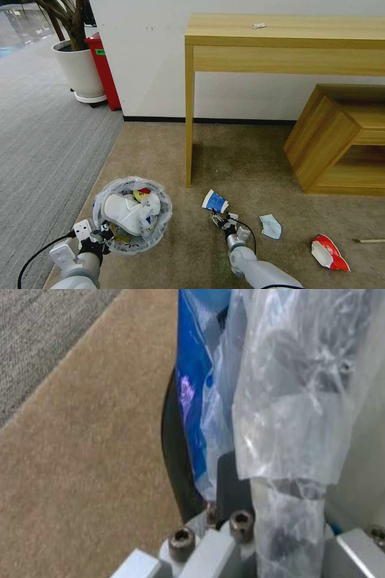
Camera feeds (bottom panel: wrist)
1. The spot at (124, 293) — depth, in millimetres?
571 mm
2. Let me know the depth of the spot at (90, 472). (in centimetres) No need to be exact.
42 cm
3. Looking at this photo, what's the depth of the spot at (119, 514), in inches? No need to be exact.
16 in
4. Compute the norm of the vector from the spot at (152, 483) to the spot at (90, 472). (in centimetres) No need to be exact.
8 cm
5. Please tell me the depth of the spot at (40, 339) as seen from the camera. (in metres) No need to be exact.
0.51 m
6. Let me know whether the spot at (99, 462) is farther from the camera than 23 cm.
yes
